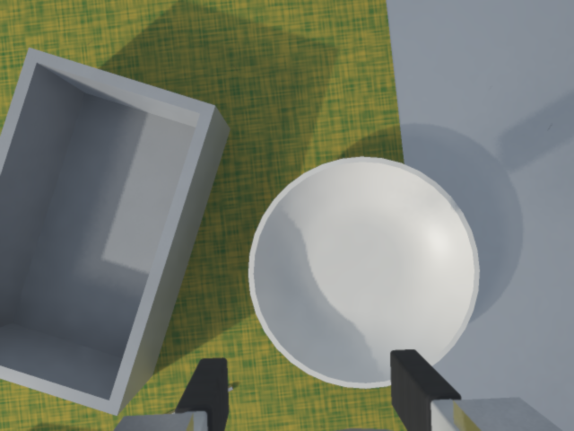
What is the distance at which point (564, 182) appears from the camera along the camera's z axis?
24.7 centimetres

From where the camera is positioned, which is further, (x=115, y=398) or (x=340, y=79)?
(x=340, y=79)

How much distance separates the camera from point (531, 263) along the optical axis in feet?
0.81

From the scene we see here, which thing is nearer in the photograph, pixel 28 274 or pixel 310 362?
pixel 310 362

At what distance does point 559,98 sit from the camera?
0.25 meters

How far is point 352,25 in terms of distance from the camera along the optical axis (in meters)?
0.25

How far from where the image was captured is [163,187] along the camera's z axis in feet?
0.80

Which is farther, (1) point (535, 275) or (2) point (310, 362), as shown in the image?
(1) point (535, 275)

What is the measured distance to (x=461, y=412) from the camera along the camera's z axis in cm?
9.0

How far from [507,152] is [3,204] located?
0.975ft

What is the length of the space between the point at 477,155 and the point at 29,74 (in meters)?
0.26

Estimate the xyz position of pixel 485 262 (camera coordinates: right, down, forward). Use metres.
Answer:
(0.127, 0.030, 0.247)

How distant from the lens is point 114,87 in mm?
200

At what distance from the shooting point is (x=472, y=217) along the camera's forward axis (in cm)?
24.7

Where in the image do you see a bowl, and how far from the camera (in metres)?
(362,270), 0.242 metres

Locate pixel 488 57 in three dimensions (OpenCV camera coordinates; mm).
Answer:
(129, -101, 248)

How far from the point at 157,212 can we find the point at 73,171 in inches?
2.33

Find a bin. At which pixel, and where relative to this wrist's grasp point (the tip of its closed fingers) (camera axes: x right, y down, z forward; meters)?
[96,225], offset (-0.129, -0.053, 0.105)

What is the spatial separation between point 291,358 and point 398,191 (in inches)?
4.58
